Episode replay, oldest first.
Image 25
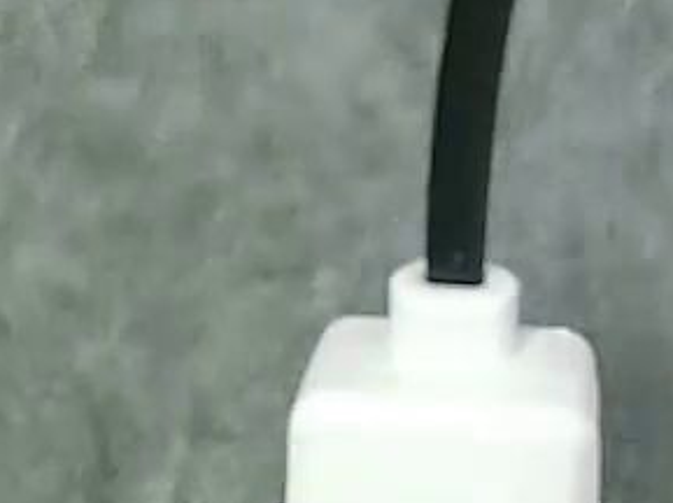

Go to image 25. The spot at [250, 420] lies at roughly 140 millimetres from the camera.
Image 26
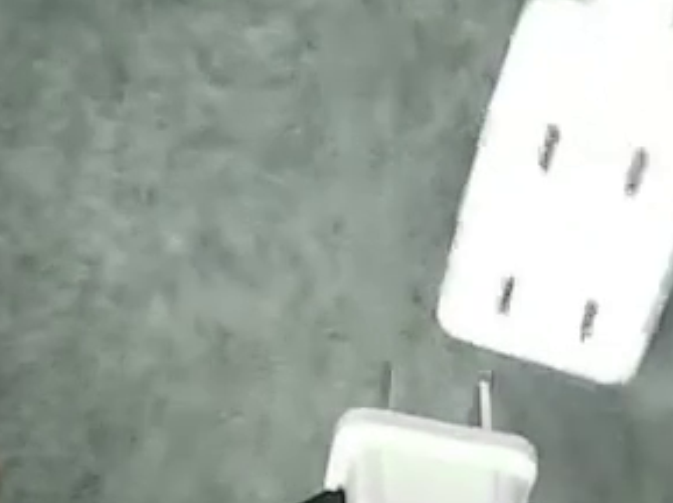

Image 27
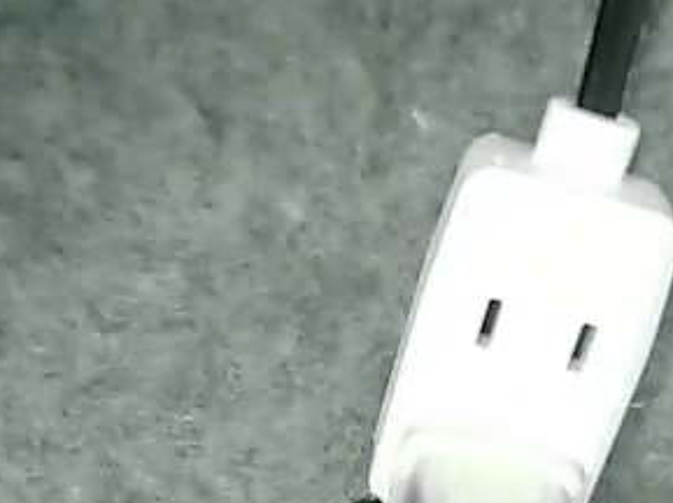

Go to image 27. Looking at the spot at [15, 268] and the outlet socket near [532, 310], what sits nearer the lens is the outlet socket near [532, 310].
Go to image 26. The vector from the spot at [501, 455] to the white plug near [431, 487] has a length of 9 millimetres.
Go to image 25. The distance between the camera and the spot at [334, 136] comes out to 147 millimetres.
